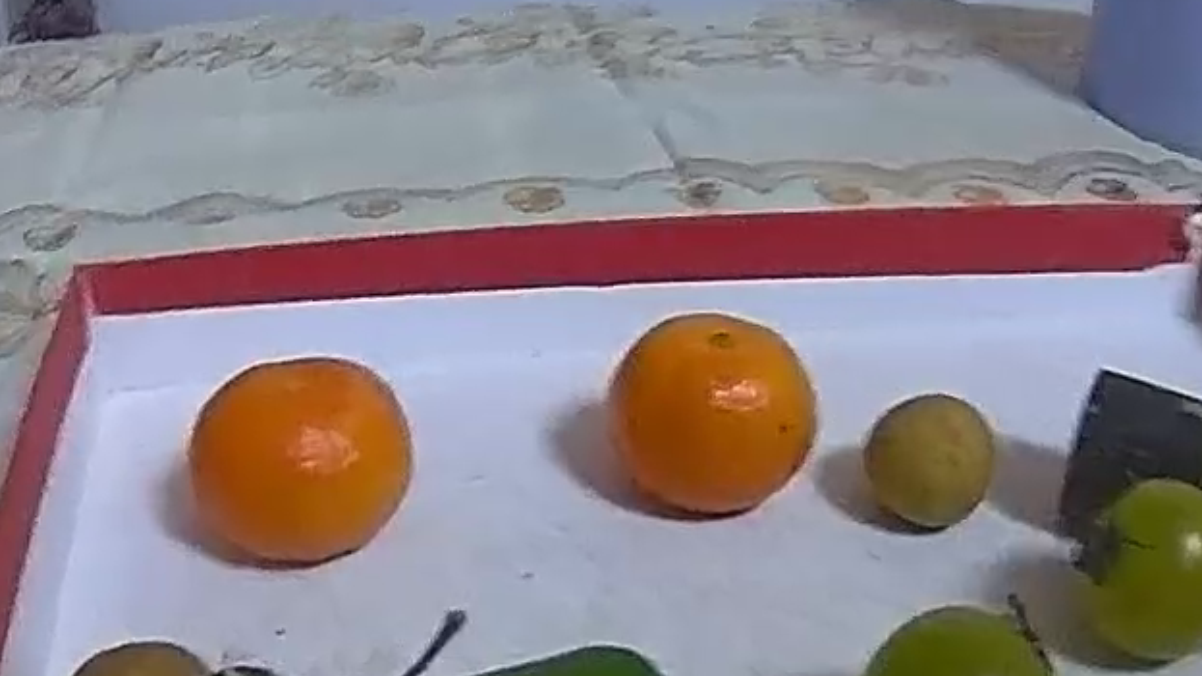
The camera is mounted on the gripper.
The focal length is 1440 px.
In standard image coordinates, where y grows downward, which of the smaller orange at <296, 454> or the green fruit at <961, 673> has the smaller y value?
the smaller orange
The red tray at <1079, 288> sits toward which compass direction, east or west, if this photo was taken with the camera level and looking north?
east
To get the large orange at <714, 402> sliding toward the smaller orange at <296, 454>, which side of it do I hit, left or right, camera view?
right
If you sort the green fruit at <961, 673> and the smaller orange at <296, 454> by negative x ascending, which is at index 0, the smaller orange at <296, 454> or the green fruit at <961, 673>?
the green fruit
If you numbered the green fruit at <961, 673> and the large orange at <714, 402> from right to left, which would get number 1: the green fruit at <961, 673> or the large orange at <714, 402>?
the green fruit
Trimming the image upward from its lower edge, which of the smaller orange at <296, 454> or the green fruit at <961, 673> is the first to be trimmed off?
the green fruit
